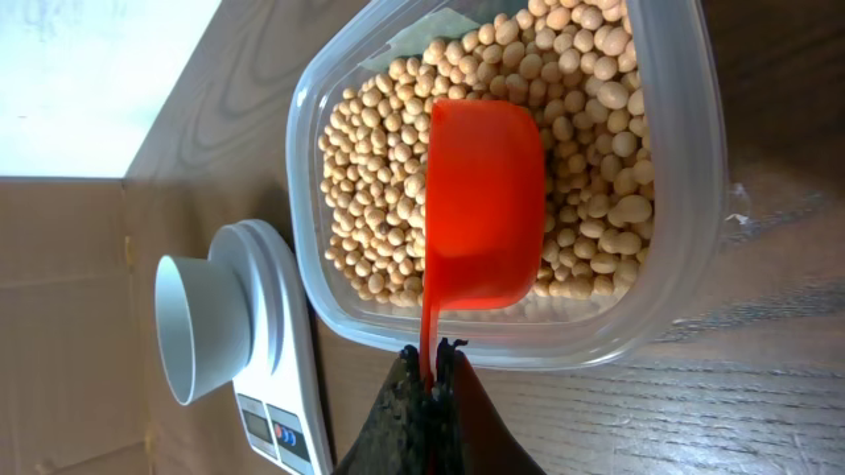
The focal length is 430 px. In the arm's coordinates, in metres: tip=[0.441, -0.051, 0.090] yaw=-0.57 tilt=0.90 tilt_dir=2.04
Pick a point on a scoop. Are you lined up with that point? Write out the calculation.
Scoop: at (485, 180)
Where the gripper would land if lowered straight down: (507, 361)
Gap right in the image ~ 0.003 m
Gap up in the image ~ 0.048 m
Image right, in the arm's axes = (cos(yaw), sin(yaw)) = (cos(-0.57), sin(-0.57)) = (0.842, -0.540)
Image up, in the arm's axes = (-sin(yaw), cos(yaw)) = (0.540, 0.842)
Move = gap right * image right + gap up * image up = 0.003 * (0.842, -0.540) + 0.048 * (0.540, 0.842) = (0.028, 0.039) m
New position = tip + move = (0.441, -0.051) + (0.028, 0.039) = (0.469, -0.012) m
Length of the move = sqrt(0.028**2 + 0.039**2) = 0.048 m
Lined up (within 0.02 m)? 0.048 >= 0.02, so no
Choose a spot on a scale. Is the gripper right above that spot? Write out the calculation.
Scale: at (247, 347)
Where the gripper would land if lowered straight down: (507, 361)
Gap right in the image ~ -0.267 m
Gap up in the image ~ -0.060 m, after correcting for the viewing angle (in raw pixels, the point is above the landing spot)
Image right, in the arm's axes = (cos(yaw), sin(yaw)) = (cos(-0.57), sin(-0.57)) = (0.842, -0.540)
Image up, in the arm's axes = (-sin(yaw), cos(yaw)) = (0.540, 0.842)
Move = gap right * image right + gap up * image up = -0.267 * (0.842, -0.540) + (-0.060) * (0.540, 0.842) = (-0.257, 0.094) m
New position = tip + move = (0.441, -0.051) + (-0.257, 0.094) = (0.184, 0.043) m
Length of the move = sqrt((-0.257)**2 + 0.094**2) = 0.274 m
Lined up (within 0.02 m)? 0.274 >= 0.02, so no
